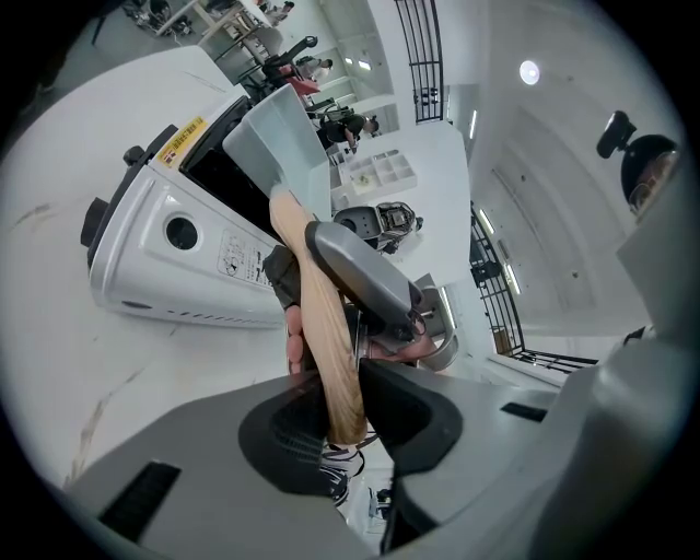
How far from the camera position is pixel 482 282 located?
3.804 metres

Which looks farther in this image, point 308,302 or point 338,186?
point 338,186

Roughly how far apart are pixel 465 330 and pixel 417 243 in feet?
9.951

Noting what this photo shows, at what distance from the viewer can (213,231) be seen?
0.117 m

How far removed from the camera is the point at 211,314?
12.8 cm

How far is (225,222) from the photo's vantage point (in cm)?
13.1

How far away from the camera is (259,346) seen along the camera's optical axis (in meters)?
0.242

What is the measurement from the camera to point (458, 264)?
253.7 cm

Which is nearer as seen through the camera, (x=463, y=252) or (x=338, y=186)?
(x=463, y=252)

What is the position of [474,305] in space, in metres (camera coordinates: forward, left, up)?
(3.829, -3.340, -0.724)

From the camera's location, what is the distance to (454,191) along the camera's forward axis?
2660mm

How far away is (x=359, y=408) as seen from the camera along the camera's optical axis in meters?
0.085

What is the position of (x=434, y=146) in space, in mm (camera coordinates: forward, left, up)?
(2857, -1880, 2980)

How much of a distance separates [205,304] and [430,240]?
3.076m

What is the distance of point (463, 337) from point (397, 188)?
411.4 cm

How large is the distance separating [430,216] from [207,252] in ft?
10.685

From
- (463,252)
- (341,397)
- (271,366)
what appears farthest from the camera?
(463,252)

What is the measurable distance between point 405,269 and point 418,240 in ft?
1.902

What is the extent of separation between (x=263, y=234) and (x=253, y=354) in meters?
0.184

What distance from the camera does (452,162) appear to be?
8.936 feet

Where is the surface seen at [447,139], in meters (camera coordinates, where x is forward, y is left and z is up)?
(2.802, -2.251, 3.238)

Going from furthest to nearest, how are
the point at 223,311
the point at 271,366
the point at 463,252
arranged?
the point at 463,252 > the point at 271,366 > the point at 223,311

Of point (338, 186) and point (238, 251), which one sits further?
point (338, 186)
